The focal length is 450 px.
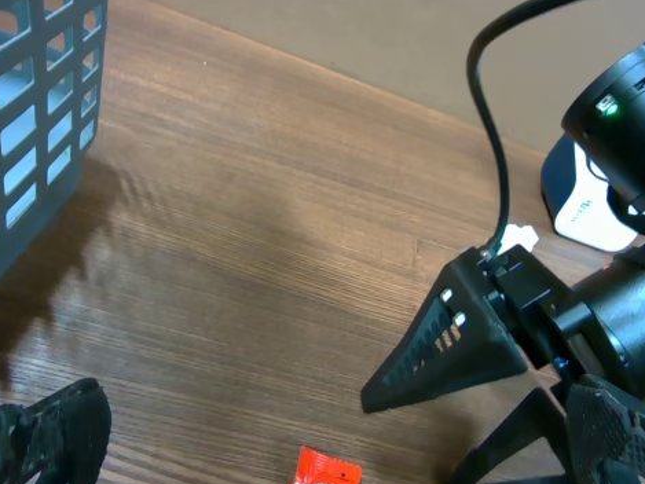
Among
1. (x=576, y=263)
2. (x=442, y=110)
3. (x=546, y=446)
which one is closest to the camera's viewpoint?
(x=546, y=446)

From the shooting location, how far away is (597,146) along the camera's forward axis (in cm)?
19.4

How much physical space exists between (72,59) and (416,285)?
0.846 feet

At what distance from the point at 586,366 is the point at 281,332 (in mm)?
170

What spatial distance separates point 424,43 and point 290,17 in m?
0.167

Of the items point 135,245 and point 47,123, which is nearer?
point 47,123

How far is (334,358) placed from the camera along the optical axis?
27.3 centimetres

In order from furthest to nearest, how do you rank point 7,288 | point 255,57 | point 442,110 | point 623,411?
point 442,110 > point 255,57 > point 7,288 > point 623,411

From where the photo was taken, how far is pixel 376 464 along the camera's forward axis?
23.4 cm

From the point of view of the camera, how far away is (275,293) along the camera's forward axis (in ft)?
0.970

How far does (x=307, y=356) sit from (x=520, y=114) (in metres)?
0.471

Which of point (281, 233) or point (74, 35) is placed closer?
point (74, 35)

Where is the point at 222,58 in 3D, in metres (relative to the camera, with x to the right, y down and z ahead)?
(-0.113, -0.208, 0.511)

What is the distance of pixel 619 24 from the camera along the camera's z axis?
1.601 ft

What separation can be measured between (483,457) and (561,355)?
89 mm

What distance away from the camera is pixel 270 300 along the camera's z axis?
290mm

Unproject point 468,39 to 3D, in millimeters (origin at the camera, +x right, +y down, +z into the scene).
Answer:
(175, -244, 527)

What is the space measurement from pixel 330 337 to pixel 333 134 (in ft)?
0.825

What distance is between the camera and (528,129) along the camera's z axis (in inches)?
23.01

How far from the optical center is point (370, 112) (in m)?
0.527

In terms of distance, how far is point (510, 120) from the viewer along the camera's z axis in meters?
0.581

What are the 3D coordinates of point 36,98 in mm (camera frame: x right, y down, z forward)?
(-125, -63, 200)

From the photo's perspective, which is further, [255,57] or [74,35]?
[255,57]
